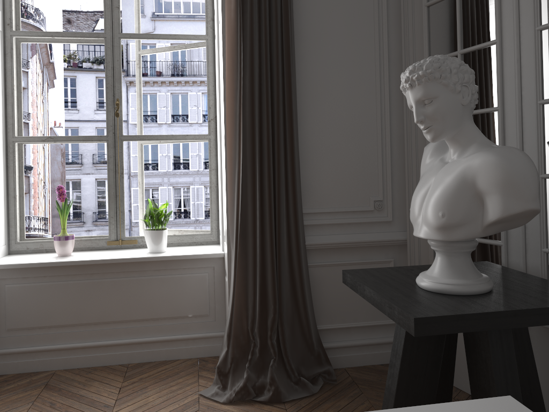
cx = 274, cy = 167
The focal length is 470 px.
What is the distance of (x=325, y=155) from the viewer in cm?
295

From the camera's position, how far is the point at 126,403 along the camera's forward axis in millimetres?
2533

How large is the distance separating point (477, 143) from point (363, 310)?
154cm

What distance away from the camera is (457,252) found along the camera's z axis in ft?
5.93

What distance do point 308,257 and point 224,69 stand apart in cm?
126

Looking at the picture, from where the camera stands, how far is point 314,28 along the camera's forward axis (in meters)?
2.95

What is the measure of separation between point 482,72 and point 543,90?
36cm

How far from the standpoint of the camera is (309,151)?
9.63ft

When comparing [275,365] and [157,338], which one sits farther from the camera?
[157,338]

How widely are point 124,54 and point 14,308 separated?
3.98 m

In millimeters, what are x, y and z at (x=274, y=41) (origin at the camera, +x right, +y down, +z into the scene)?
(2, -737, 2775)

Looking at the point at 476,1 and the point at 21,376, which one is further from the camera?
the point at 21,376

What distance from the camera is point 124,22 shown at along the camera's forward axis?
20.3 feet

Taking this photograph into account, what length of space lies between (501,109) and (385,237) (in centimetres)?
105

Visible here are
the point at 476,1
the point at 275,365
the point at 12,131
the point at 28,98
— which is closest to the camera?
the point at 476,1

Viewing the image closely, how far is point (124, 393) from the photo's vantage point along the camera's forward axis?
8.71ft

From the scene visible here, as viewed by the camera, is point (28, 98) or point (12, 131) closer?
point (12, 131)

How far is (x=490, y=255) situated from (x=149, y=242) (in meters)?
2.09

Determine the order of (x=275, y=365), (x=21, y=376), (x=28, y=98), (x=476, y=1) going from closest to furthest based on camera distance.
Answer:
(x=476, y=1) < (x=275, y=365) < (x=21, y=376) < (x=28, y=98)

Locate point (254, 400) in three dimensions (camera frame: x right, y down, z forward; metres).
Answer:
(-0.11, 1.25, 2.53)

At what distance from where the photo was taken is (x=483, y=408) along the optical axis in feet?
3.06

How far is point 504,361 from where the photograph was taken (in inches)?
65.5

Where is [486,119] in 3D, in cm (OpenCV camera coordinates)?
(108, -24, 241)
